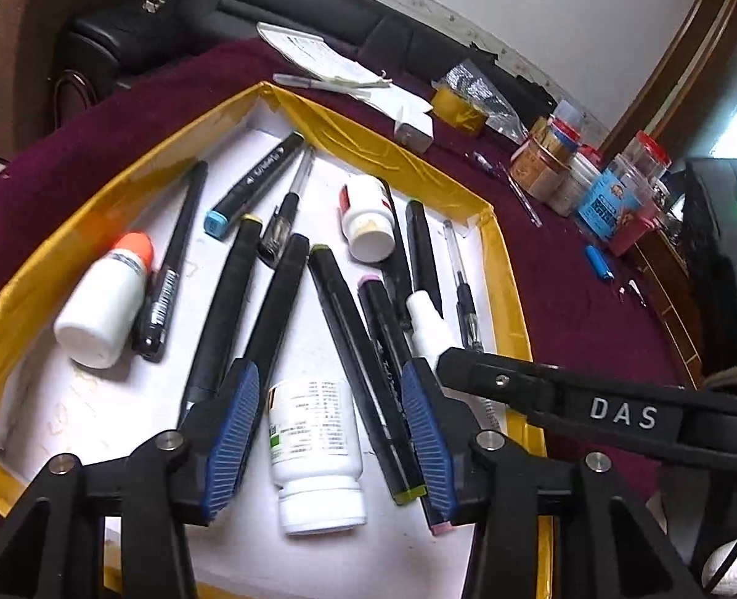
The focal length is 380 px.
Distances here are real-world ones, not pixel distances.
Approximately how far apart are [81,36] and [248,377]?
51.70 inches

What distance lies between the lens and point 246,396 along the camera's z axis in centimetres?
10.7

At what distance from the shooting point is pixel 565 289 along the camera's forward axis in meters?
0.41

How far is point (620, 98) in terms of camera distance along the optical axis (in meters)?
1.49

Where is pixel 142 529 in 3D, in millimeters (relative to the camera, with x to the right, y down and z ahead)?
(-38, 42, 49)

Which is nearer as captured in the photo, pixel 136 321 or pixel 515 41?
pixel 136 321

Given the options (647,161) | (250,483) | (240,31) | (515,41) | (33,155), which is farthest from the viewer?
(515,41)

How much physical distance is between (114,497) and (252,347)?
100mm

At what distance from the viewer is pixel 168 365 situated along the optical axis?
0.14 meters

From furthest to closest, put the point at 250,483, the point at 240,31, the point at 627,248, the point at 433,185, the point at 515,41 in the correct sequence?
the point at 515,41 > the point at 240,31 > the point at 627,248 > the point at 433,185 > the point at 250,483

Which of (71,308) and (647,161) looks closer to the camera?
(71,308)

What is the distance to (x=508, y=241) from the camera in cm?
39.8

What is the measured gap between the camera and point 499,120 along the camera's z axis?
1.29 m

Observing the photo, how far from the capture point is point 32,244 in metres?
0.13

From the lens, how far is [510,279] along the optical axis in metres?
0.25

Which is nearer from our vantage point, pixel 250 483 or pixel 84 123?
pixel 250 483

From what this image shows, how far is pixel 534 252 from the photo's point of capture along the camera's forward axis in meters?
0.42

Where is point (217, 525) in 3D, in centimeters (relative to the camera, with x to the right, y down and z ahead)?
(-5.1, 8.2, 11.1)

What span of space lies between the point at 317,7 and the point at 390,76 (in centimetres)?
89.8

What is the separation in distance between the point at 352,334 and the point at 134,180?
12.8 centimetres

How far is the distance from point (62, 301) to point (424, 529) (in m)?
0.18

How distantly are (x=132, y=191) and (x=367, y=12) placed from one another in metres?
1.51

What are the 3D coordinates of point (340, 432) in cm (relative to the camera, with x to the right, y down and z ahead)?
(-1.0, 5.0, 13.6)
